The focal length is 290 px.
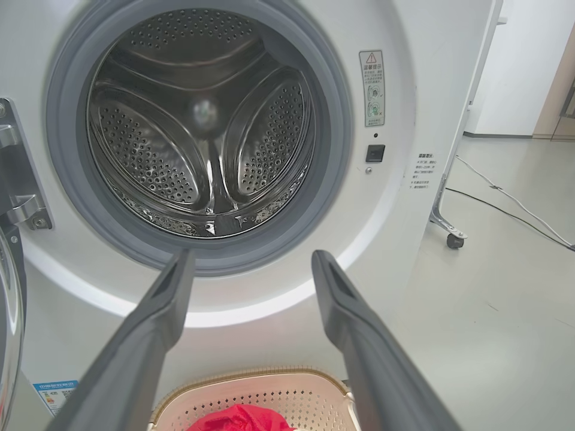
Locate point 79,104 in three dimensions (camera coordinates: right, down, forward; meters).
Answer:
(-0.200, -0.108, 0.267)

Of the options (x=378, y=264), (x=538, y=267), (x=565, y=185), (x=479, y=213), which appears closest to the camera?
(x=378, y=264)

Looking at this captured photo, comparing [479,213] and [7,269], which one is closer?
[7,269]

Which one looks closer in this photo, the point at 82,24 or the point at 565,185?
the point at 82,24

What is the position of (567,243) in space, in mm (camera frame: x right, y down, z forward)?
(1093, 110, 1206)

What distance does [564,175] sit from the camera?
2062mm

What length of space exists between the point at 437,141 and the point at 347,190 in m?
0.115

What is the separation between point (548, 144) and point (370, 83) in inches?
143.62

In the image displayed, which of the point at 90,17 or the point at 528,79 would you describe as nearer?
the point at 90,17

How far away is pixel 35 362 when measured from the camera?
1.141 ft

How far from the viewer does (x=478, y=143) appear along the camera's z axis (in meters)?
2.786

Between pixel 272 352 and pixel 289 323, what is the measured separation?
0.209 feet

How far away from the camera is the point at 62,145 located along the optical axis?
0.894ft

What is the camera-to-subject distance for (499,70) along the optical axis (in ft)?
8.689

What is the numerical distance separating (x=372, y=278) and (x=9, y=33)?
48.9cm

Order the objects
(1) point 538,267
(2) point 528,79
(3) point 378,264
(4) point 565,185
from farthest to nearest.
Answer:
(2) point 528,79 > (4) point 565,185 > (1) point 538,267 > (3) point 378,264

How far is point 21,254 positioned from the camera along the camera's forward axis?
0.256m

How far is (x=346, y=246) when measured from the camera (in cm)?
41.9

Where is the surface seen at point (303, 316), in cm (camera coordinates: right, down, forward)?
(2.4, 15.1, 43.5)

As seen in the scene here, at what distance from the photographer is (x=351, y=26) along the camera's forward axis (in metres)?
0.301

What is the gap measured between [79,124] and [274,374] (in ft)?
1.350

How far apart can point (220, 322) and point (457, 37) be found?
434 mm

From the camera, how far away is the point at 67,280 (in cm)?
32.1
